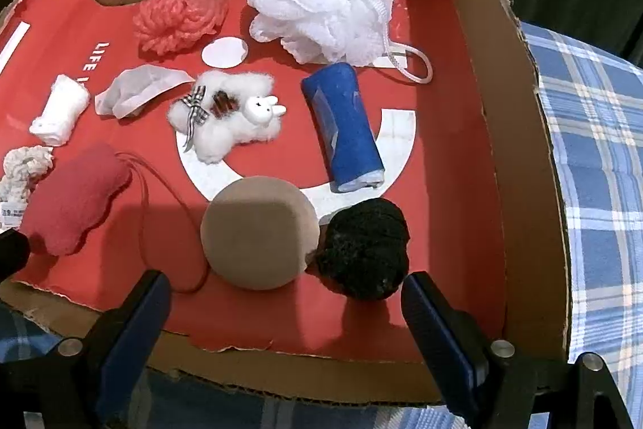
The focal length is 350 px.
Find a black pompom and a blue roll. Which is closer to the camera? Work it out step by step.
Black pompom: at (363, 249), depth ≈ 12.7 cm
Blue roll: at (332, 90), depth ≈ 18.0 cm
Comparison: 12.7 < 18.0
Closer to the camera: black pompom
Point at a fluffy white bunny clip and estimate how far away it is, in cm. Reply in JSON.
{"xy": [225, 111], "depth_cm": 18.3}
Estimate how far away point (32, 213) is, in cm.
15.0
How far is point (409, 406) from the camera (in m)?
0.090
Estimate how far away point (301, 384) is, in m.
0.104
